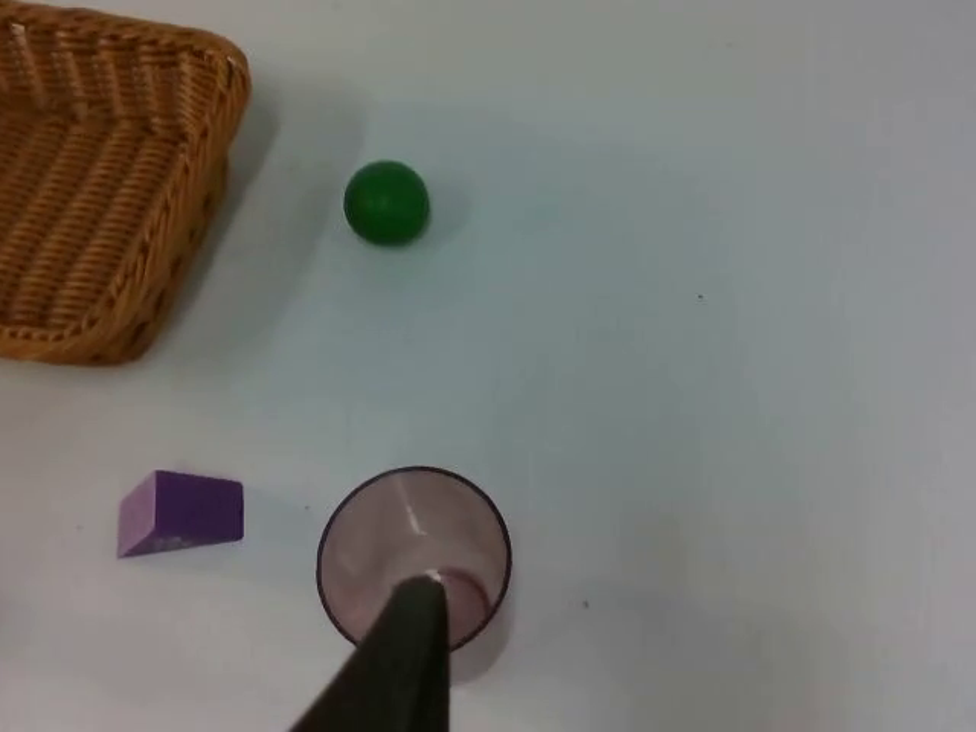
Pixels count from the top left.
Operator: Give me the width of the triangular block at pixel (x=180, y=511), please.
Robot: 3.7 centimetres
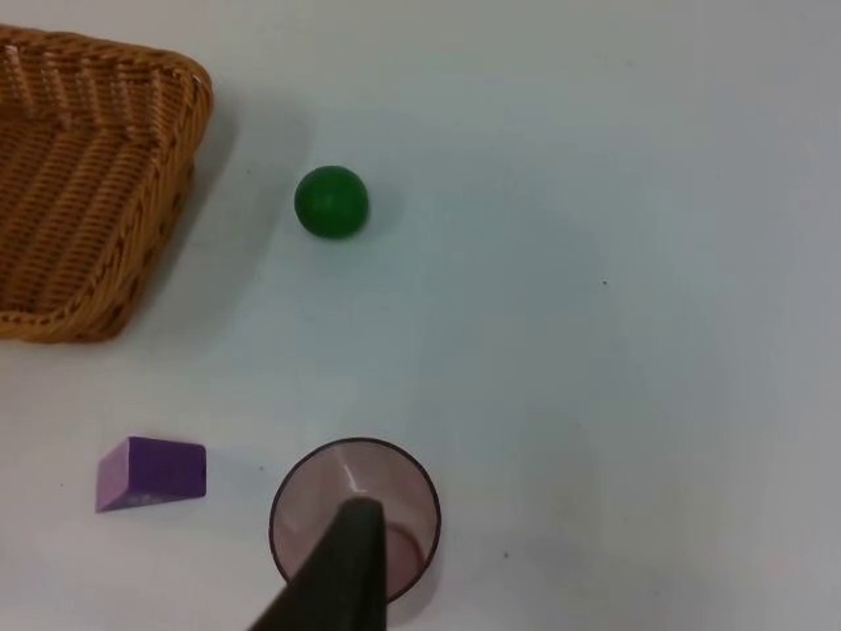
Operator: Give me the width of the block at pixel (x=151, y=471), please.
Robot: 3.4 centimetres
